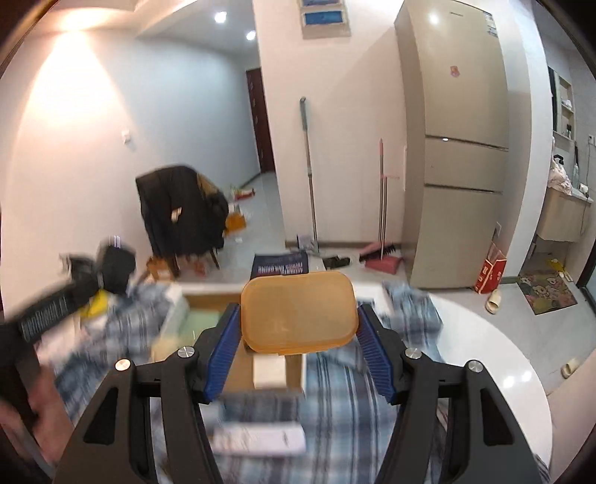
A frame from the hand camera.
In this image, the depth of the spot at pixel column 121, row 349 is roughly 304 millimetres.
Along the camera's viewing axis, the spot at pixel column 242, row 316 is 110 millimetres out.
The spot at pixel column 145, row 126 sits 1605 millimetres from the camera.
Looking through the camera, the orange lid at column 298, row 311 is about 109 millimetres away.
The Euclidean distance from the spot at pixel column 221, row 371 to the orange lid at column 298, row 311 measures 47 millimetres.
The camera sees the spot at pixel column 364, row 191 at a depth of 1545 millimetres.
